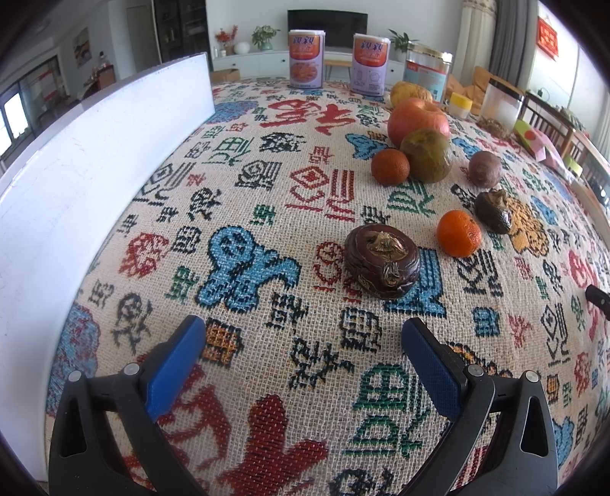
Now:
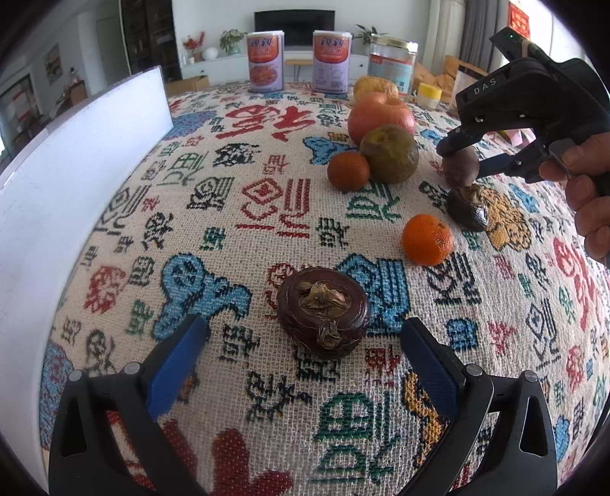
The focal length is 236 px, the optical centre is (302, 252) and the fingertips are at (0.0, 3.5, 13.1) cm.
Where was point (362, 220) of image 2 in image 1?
[401, 211]
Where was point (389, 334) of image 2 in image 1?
[424, 313]
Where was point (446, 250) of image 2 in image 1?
[475, 243]
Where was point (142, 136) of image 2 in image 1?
[186, 117]
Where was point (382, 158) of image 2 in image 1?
[421, 158]
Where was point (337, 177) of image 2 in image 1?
[381, 171]
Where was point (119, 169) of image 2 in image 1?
[162, 146]
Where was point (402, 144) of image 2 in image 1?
[440, 146]
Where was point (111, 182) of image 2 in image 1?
[154, 157]
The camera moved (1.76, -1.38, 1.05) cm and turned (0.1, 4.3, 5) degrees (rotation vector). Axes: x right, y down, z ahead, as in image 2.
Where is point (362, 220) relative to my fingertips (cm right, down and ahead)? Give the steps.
In image 1: (401, 211)
Lens distortion: too large to triangulate
Depth ~ 15.8 cm
Right of the camera ~ 4.2 cm
Down from the camera ~ -2.2 cm
From the fingertips = (right, down, depth) - fingertips = (4.2, -2.2, 15.8) - (0.0, 3.5, 13.1) = (4.2, -5.7, 2.7) cm
Between the fingers? no
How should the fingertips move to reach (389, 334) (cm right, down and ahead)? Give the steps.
In image 1: (424, 313)
Lens distortion: noticeable, but triangulation still works here
Corrected for the turn = (424, 313) rotated by (-0.1, -4.3, -5) degrees = (407, 302)
Disparity in y = 302 - 334 = -32 px
Pixels from centre = 302 - 252 = 50 px
Depth = (focal length * move down - pixels from centre * move ahead) / disparity = (236 * (-1.38) - 50 * 1.05) / (-32) = (-325.68 - 52.5) / (-32) = -378.18 / (-32) = 11.8 cm
Right of the camera ~ 4.8 cm
Down from the camera ~ 4.5 cm
From the fingertips = (right, down, depth) - fingertips = (4.8, 4.5, 11.8) - (0.0, 3.5, 13.1) = (4.8, 1.0, -1.3) cm
Between the fingers? maybe
